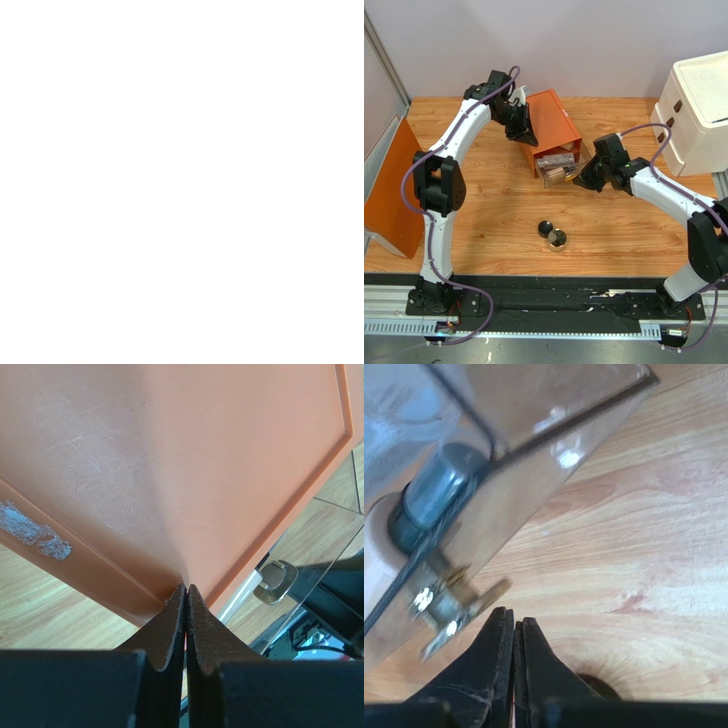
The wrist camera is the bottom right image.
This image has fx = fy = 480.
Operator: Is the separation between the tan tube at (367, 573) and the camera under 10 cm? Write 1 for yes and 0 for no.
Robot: 0
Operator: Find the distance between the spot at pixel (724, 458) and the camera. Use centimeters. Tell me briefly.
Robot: The range from the camera to the spot at pixel (724, 458) is 19.3 cm.
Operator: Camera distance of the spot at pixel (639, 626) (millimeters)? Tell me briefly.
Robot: The range from the camera to the spot at pixel (639, 626) is 254 mm.
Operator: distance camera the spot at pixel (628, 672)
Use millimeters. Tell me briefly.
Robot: From where the picture was taken, the spot at pixel (628, 672) is about 273 mm away.
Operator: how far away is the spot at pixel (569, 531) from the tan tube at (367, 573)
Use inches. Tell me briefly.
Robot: The tan tube at (367, 573) and the spot at pixel (569, 531) are 4.7 in apart.
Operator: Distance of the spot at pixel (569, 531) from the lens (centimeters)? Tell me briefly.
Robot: The spot at pixel (569, 531) sits 25.4 cm from the camera.
